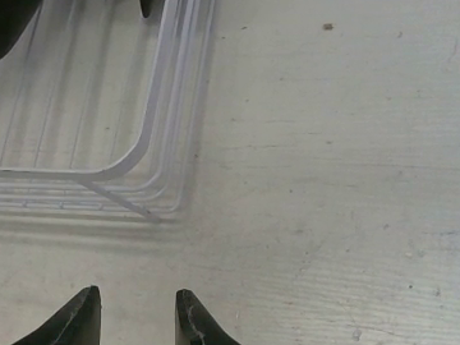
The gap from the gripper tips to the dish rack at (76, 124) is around 0.255 metres.
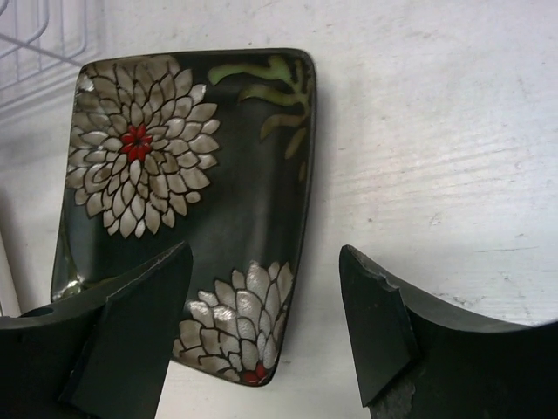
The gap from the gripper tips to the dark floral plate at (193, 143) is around 0.118 metres.
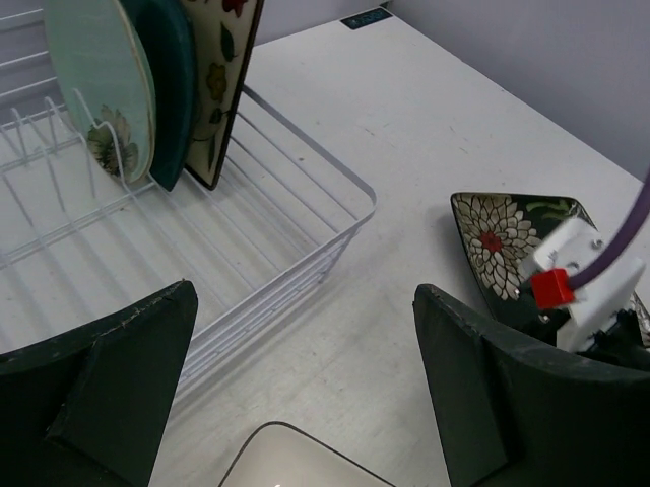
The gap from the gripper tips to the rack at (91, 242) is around 0.313 metres.
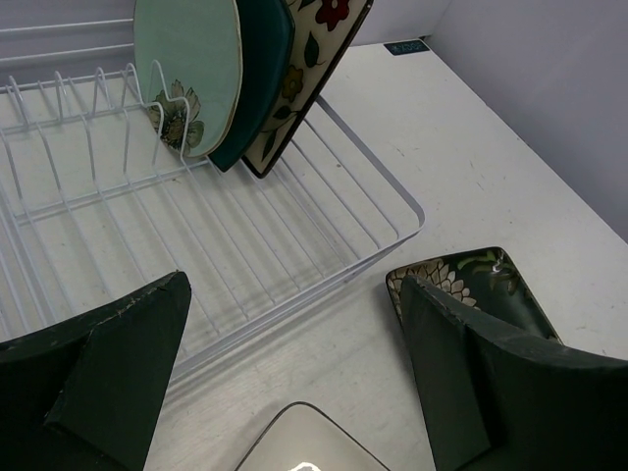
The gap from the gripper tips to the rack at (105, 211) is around 0.297 metres.
